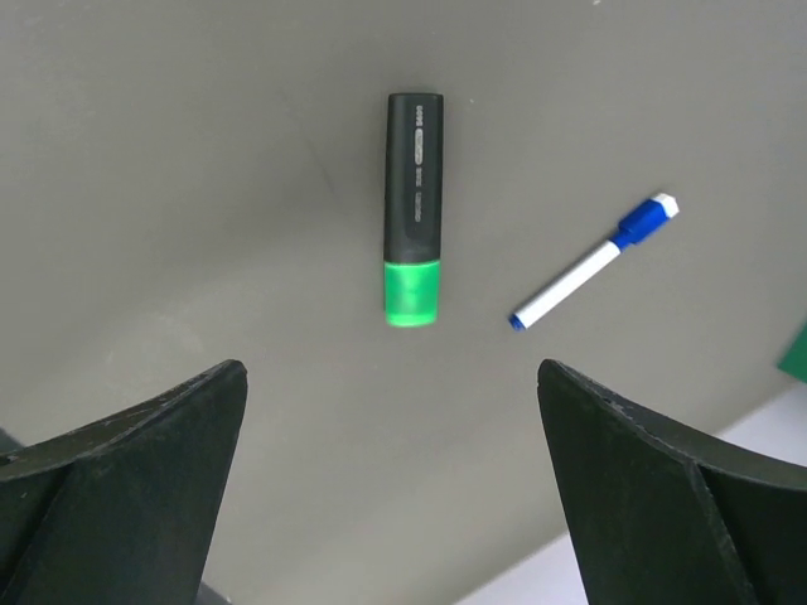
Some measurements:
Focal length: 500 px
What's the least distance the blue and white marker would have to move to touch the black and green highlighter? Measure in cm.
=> 5.4 cm
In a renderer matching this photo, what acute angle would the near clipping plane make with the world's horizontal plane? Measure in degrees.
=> 31 deg
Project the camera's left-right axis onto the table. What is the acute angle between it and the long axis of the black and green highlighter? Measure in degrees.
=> 88 deg
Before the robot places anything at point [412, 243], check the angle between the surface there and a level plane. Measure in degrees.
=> 6 deg
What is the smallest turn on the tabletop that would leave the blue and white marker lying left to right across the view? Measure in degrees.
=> 36 deg
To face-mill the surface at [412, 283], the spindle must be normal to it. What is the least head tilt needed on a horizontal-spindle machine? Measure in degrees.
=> 82 deg
